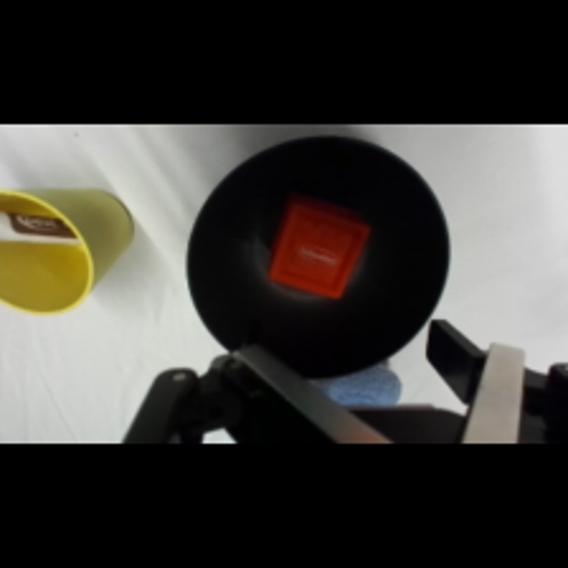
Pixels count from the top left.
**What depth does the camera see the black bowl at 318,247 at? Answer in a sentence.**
Seen from the camera, the black bowl at 318,247 lies at a depth of 8.7 inches.

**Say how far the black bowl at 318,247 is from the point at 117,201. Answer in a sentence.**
A straight line from the black bowl at 318,247 to the point at 117,201 would be 6.5 inches long.

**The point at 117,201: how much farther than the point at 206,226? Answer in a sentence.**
The depth gap between the point at 206,226 and the farther point at 117,201 is 1.8 inches.

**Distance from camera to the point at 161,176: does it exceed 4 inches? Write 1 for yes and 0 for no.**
1

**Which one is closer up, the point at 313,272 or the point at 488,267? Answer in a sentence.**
Depth-wise, of the point at 313,272 and the point at 488,267, the nearer is the point at 313,272.

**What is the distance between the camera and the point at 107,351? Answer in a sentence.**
The range from the camera to the point at 107,351 is 12.2 inches.

